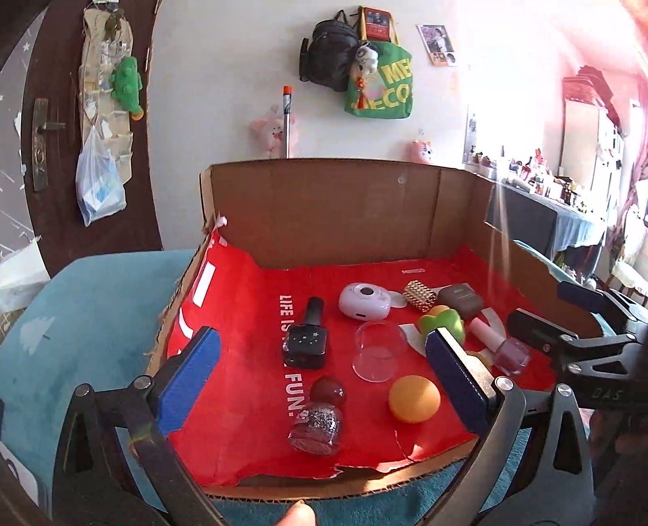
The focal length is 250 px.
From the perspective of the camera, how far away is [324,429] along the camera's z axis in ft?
0.389

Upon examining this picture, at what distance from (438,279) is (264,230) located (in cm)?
23.2

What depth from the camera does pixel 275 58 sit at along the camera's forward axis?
86.4 cm

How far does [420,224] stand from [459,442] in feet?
0.876

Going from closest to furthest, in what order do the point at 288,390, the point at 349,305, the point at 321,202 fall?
the point at 288,390
the point at 349,305
the point at 321,202

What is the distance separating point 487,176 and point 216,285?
1.603 m

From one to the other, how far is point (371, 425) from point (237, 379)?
10.2 cm

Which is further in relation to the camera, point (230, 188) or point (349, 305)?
point (230, 188)

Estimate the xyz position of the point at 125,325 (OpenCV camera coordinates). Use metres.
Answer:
(-0.216, 0.074, 0.205)

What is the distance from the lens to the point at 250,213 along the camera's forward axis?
0.908ft

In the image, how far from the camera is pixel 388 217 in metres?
0.305

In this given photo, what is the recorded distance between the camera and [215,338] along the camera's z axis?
0.103m

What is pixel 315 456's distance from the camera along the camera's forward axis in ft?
0.391

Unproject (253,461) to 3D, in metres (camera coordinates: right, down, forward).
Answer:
(-0.042, 0.125, 0.112)

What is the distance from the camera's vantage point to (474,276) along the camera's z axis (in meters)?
0.303

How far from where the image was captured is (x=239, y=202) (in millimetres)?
268

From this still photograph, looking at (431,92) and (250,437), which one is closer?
(250,437)

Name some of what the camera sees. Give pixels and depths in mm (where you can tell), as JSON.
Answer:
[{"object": "orange ball", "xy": [414, 399], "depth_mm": 140}, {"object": "clear dome", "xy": [379, 352]}, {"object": "cardboard box", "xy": [344, 211], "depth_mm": 293}, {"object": "black nail polish bottle", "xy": [306, 342], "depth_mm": 186}, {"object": "green toy", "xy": [441, 321], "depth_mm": 189}, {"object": "dark red glitter bottle", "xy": [318, 417], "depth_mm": 126}]
